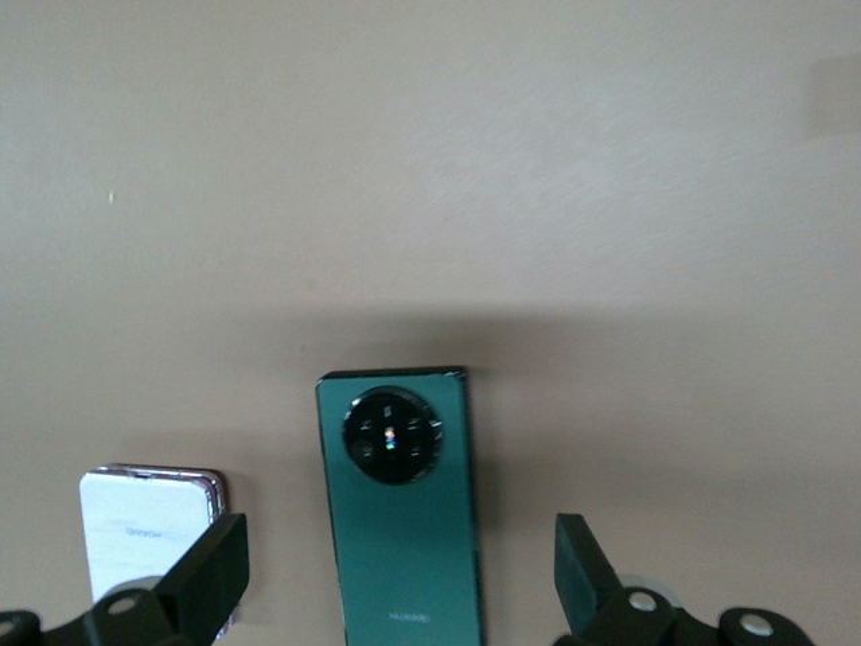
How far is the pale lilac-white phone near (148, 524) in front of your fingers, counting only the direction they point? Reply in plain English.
Looking down the gripper's axis, the fingertips are behind the pale lilac-white phone near (148, 524) by 9.4 centimeters.
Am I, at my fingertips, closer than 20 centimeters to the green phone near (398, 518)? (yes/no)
Yes.
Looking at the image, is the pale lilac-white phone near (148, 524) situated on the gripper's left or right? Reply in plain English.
The lateral correction needed for the pale lilac-white phone near (148, 524) is to the left.
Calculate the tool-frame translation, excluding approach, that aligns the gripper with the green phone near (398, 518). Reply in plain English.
To line the gripper up with the green phone near (398, 518) in its own frame, it should move 0.7 centimeters left and 3.6 centimeters down.
